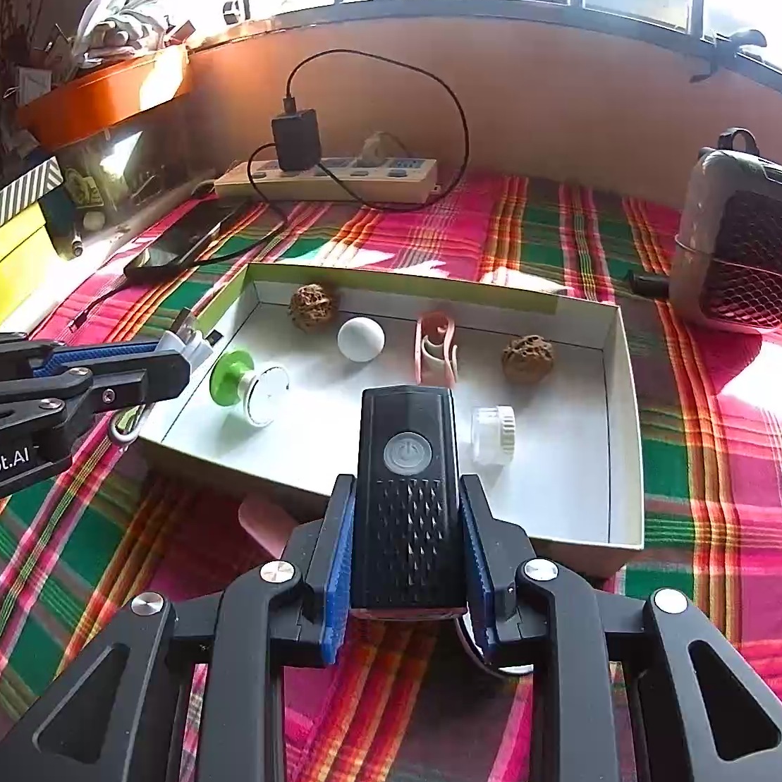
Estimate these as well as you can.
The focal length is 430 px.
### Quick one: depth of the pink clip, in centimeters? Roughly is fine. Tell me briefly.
Roughly 24 cm from the viewpoint.

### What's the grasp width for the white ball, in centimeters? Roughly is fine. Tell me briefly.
3 cm wide.

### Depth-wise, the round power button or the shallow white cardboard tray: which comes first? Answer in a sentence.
Pretty sure it's the round power button.

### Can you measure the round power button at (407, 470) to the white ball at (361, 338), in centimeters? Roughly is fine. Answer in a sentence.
The distance is about 14 cm.

